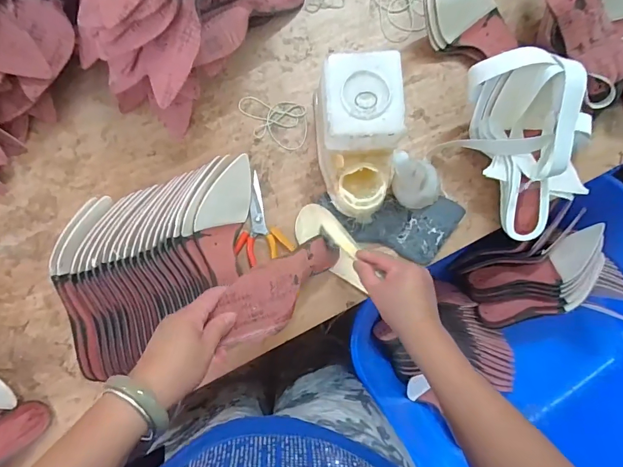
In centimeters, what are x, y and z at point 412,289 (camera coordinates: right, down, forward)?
(11.2, 6.3, 44.4)

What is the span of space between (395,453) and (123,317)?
15.48 inches

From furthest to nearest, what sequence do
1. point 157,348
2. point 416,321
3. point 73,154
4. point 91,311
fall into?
1. point 73,154
2. point 91,311
3. point 416,321
4. point 157,348

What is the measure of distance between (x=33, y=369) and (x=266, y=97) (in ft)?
1.760

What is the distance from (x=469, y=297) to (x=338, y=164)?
426mm

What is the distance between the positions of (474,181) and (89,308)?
59.5 cm

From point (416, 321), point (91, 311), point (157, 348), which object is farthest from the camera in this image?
point (91, 311)

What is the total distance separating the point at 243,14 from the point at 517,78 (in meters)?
0.368

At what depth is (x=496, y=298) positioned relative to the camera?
0.783 metres

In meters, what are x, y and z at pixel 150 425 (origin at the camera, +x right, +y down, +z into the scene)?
(-0.141, 0.168, 0.345)

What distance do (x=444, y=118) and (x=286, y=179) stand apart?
0.271 m

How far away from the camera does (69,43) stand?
0.554 m

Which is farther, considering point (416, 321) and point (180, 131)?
point (180, 131)

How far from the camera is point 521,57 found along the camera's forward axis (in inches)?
19.51

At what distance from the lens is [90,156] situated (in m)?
0.608

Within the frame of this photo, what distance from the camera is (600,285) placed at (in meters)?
0.834

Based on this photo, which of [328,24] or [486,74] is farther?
[328,24]

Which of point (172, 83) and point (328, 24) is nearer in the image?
point (172, 83)

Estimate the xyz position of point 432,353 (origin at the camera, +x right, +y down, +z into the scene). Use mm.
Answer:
(126, 125, 416)

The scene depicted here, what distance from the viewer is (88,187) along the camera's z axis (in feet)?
1.978

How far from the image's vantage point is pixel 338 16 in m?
0.644

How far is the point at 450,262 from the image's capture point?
0.831 metres

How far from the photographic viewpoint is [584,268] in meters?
0.754
